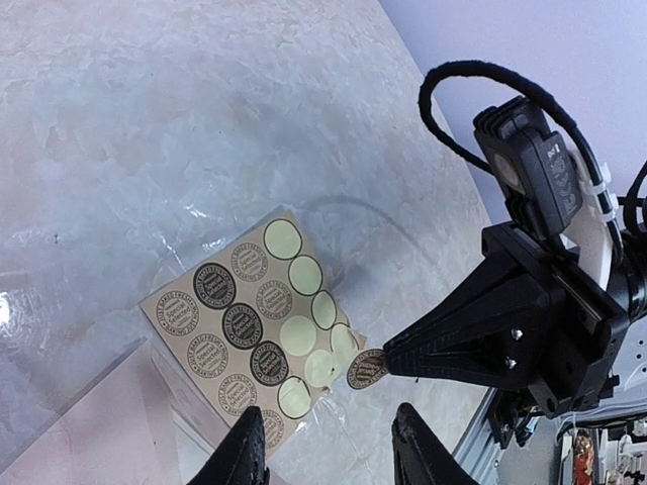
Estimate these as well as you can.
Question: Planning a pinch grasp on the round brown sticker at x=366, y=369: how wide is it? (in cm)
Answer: 2.1 cm

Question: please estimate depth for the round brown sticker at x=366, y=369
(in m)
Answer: 0.168 m

